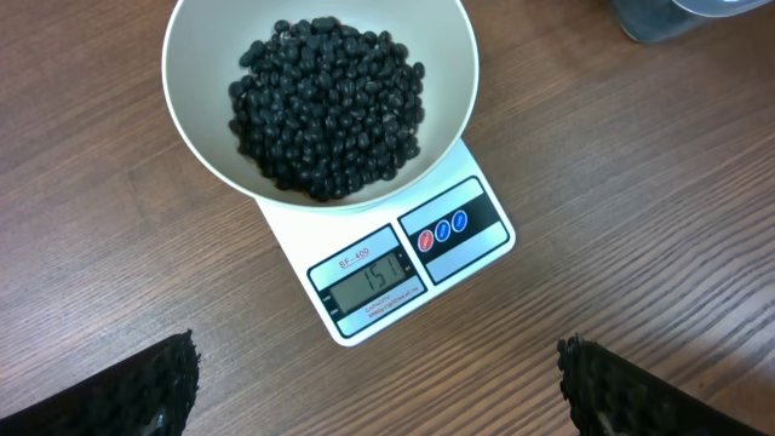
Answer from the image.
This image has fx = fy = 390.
- the white bowl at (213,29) depth (from camera) (meters): 0.233
- the white bowl left or right of hand: left
- sideways alignment to the white scale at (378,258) (meters): left 0.007
- the display at (365,285) lateral displacement from the fingertips (meters): left 0.016
- forward gripper travel left to the display at (365,285) (meters): 0.155
- remaining stroke from the fingertips to the white scale (meters): 0.165
